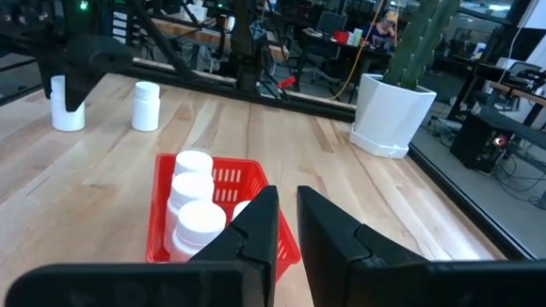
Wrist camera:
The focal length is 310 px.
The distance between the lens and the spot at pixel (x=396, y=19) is 342 centimetres.
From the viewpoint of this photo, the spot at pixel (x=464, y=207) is 50 centimetres away.
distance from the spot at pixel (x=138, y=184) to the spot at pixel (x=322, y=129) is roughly 43 centimetres
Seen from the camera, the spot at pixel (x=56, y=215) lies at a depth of 29 centimetres.
